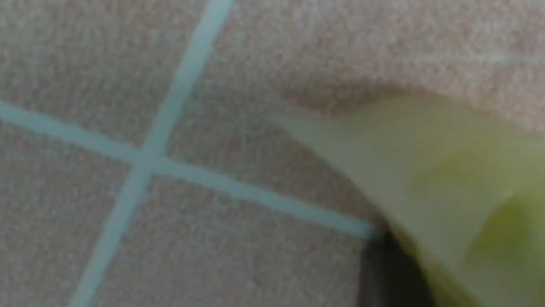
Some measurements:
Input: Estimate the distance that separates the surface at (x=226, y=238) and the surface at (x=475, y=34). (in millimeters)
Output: 43 mm
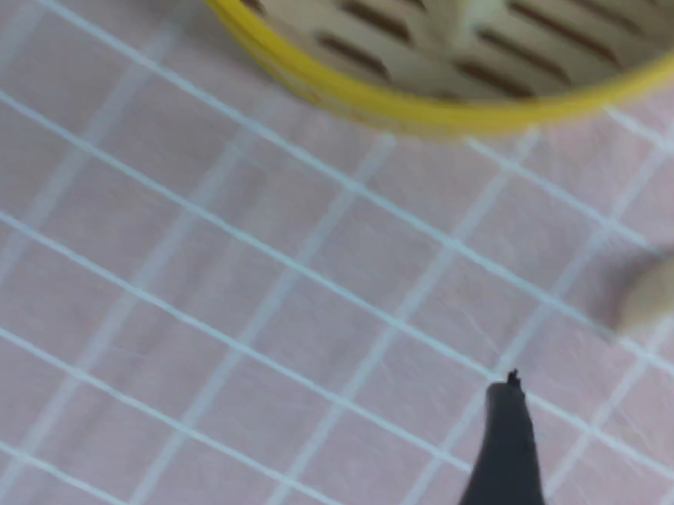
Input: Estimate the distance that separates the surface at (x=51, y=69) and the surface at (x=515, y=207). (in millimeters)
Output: 185 mm
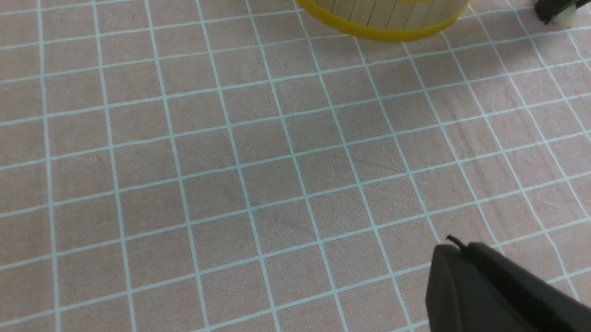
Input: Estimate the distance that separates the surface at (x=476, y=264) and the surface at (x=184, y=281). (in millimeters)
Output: 248 mm
